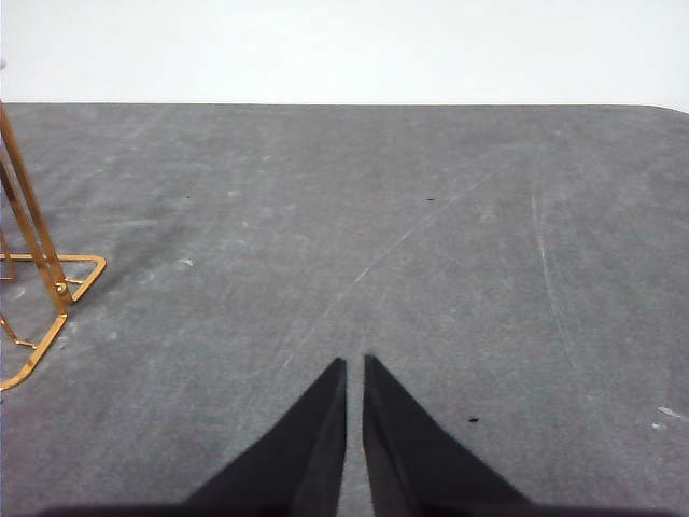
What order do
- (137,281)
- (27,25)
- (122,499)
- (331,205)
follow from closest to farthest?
(122,499), (137,281), (331,205), (27,25)

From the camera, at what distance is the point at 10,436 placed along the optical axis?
239 mm

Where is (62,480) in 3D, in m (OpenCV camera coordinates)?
(-0.131, 0.101, 0.220)

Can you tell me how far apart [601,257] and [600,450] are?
17.8 centimetres

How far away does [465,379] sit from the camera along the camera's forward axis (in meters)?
0.269

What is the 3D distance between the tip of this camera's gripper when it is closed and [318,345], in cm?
17.1

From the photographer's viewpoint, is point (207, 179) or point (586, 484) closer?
point (586, 484)

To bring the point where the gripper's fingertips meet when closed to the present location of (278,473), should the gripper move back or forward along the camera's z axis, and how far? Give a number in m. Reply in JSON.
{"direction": "back", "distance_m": 0.050}

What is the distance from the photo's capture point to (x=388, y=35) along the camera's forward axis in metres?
0.629

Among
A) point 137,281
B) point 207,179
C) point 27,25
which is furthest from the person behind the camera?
point 27,25

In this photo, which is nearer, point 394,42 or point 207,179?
point 207,179

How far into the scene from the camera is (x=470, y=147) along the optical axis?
55.3cm

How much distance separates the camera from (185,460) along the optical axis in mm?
229

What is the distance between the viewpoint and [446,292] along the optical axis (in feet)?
1.093

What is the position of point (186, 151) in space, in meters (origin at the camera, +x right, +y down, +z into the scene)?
(-0.185, -0.118, 0.542)

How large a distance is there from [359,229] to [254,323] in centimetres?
13.3

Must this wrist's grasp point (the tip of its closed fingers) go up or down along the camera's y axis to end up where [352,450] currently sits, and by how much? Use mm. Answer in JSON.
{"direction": "down", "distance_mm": 63}

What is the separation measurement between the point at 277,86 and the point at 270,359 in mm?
486

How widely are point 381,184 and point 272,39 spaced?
298mm

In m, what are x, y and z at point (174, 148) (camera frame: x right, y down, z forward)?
(-0.200, -0.123, 0.548)

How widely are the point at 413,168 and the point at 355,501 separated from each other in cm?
35.8

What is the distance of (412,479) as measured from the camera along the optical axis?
0.234 feet

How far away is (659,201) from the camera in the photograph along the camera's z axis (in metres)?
0.442

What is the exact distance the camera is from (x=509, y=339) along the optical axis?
11.64 inches

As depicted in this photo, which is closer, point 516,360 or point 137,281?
point 516,360

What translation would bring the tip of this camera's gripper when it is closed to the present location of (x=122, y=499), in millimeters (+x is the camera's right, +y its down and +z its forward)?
(-102, 76, 90)

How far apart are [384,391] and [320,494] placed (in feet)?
0.081
